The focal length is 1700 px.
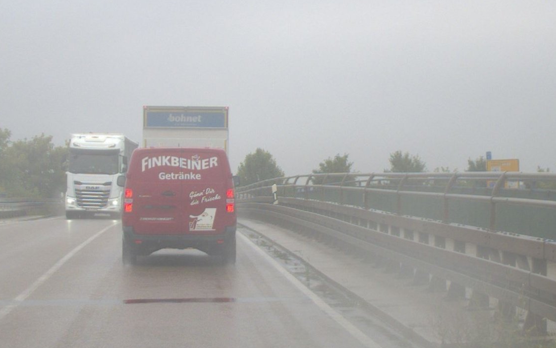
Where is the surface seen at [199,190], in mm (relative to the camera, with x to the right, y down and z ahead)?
(-1211, 253, 26311)

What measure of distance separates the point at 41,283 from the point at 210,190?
15.0 ft

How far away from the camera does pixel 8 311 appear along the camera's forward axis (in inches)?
716

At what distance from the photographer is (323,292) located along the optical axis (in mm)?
21079

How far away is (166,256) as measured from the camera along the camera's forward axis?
26318 millimetres

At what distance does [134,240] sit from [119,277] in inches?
102

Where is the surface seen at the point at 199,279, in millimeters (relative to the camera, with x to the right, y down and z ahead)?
(-1220, 1630, 26424)

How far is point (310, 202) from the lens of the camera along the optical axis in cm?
4240

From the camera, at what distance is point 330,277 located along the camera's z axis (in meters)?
24.8

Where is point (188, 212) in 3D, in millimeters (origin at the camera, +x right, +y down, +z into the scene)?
(-1390, 594, 26145)

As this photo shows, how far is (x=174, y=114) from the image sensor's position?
4962cm

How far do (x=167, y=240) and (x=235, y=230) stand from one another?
3.50ft

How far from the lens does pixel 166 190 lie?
26.3 metres

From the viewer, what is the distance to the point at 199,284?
86.5 feet

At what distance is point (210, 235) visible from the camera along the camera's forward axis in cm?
2632
